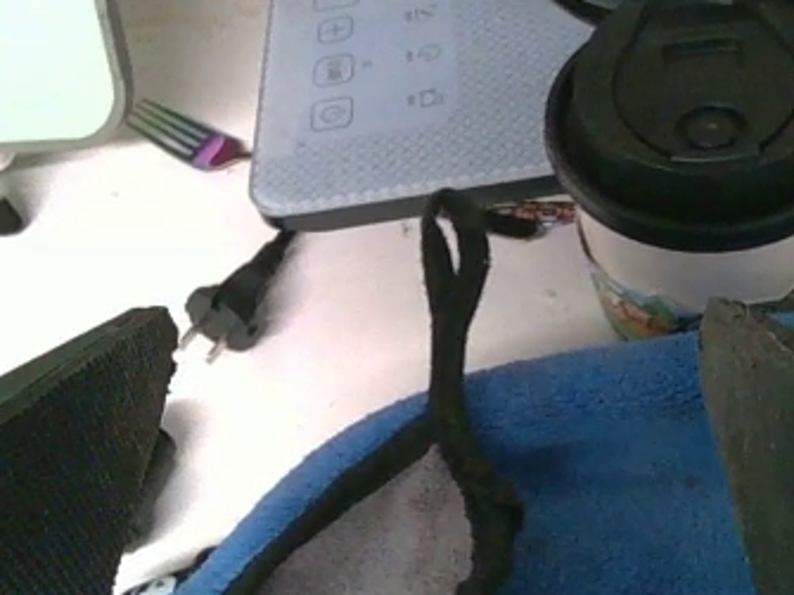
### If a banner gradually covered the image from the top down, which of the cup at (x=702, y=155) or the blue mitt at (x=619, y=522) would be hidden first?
the cup

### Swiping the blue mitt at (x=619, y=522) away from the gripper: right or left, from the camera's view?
right

